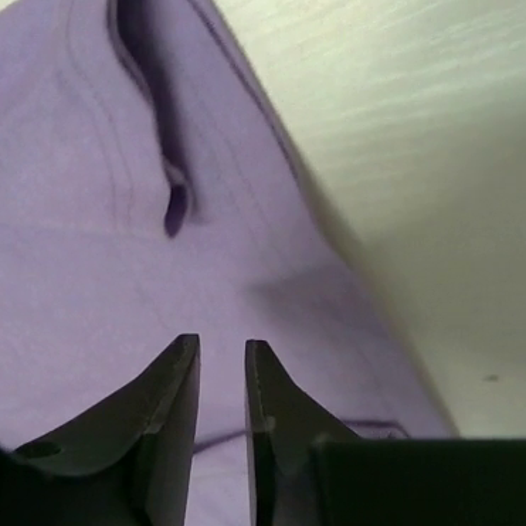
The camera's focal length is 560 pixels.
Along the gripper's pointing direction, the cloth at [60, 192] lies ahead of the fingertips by 6 cm.
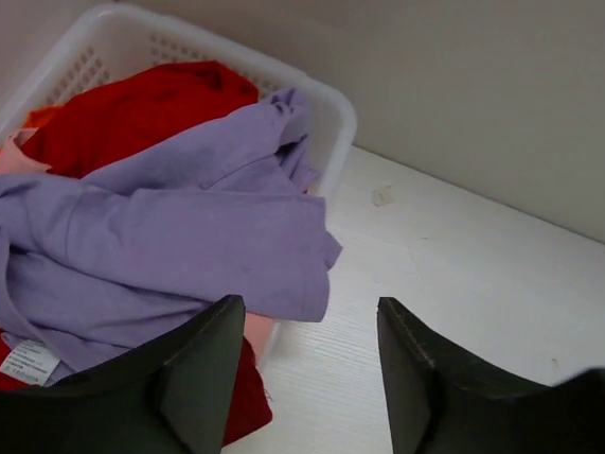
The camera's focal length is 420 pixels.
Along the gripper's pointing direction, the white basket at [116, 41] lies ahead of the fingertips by 32 cm.
